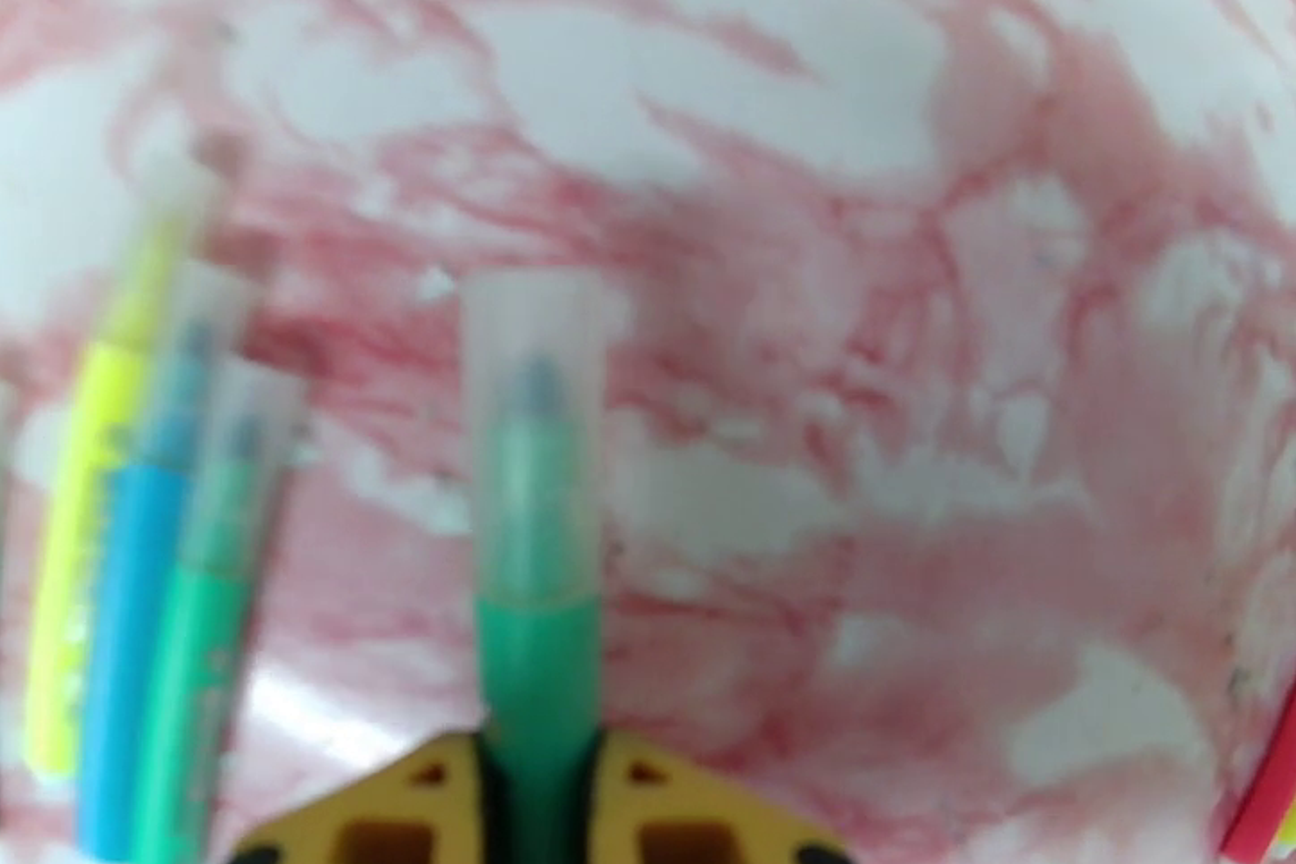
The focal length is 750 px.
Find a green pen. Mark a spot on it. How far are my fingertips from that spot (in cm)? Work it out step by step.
Where the fingertips would meet: pixel (566, 778), depth: about 9.0 cm
Green pen: pixel (530, 321), depth: about 8.0 cm
Forward = object depth - fingertip depth = 8.0 - 9.0 = -1.0 cm
Right of the fingertips: about -0.4 cm
Down from the fingertips: about -5.8 cm
Distance = sqrt(forward^2 + right^2 + down^2) = sqrt((-1.0)^2 + (-0.4)^2 + (-5.8)^2) = 5.9 cm
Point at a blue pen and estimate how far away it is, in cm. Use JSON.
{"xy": [212, 303], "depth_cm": 11.8}
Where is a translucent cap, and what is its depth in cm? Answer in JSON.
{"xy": [256, 408], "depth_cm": 11.7}
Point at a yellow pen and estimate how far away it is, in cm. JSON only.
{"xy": [117, 362], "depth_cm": 11.6}
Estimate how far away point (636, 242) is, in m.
0.118
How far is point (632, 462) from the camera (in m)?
0.117
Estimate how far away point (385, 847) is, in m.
0.071
